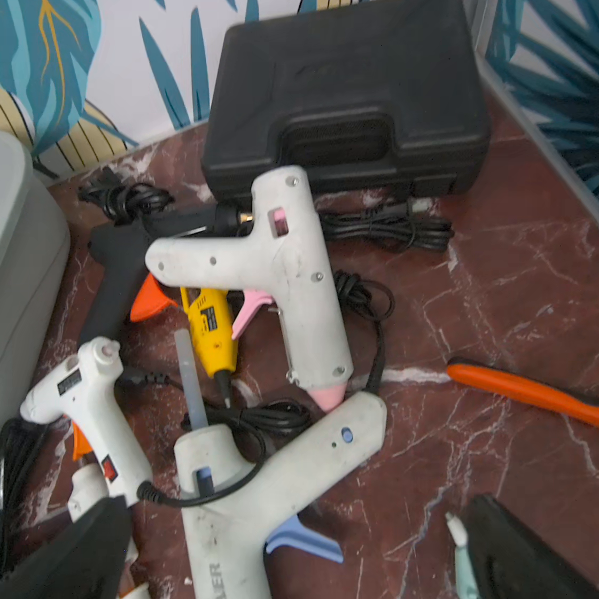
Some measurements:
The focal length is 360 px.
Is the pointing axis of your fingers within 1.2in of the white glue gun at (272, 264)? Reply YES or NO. YES
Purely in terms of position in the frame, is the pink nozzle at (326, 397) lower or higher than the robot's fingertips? higher
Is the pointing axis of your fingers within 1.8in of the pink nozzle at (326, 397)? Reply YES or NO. NO
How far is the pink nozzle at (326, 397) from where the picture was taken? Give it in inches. 10.1in
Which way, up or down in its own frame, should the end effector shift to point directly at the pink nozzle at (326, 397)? down
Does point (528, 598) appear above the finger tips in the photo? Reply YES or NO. NO
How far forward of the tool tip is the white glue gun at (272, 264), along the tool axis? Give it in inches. 6.8in
